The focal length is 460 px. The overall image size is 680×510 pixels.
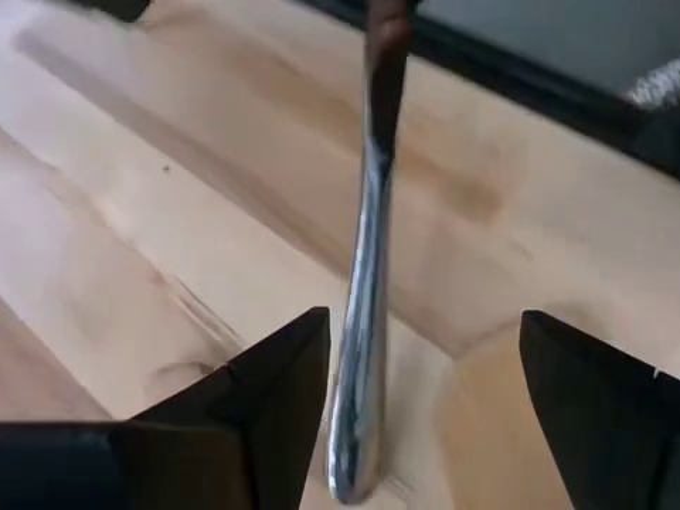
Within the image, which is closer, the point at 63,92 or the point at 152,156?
the point at 152,156

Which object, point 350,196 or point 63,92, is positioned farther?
point 63,92

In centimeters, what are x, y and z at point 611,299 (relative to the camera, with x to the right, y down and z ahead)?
(8.8, 1.4, 14.0)

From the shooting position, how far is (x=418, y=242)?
16.6 cm

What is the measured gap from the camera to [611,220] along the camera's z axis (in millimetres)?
149

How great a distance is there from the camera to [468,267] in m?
0.157

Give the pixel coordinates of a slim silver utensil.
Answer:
(360, 325)

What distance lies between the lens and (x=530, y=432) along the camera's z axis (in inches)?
5.17

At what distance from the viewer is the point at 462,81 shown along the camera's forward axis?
185mm

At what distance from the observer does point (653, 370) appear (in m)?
0.069

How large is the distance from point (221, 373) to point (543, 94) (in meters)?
0.160

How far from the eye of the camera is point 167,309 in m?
0.185

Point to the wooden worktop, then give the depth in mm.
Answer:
(101,211), 211 mm

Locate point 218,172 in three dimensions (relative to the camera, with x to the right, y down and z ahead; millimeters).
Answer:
(-51, -35, 202)

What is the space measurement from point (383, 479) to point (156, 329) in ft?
0.334

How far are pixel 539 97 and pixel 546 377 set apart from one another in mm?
126

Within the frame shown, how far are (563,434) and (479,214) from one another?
0.311 feet

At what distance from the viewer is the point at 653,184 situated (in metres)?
0.149

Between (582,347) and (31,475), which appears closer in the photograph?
(31,475)
